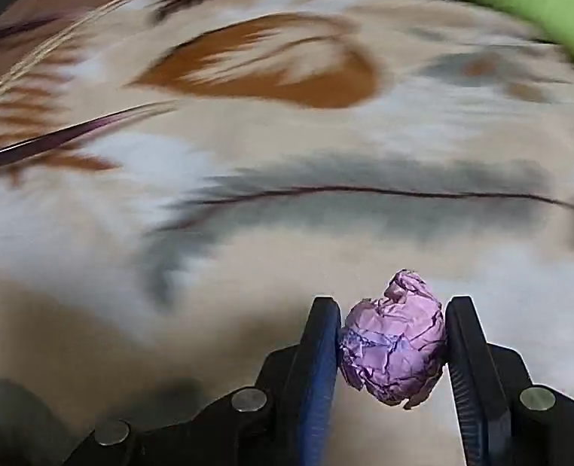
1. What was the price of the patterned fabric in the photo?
The photo cannot show that.
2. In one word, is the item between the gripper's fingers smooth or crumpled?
Crumpled
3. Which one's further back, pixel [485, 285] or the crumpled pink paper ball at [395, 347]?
pixel [485, 285]
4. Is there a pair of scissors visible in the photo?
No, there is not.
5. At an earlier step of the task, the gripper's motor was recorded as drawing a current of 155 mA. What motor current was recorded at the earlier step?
The recorded motor current was 155 mA.
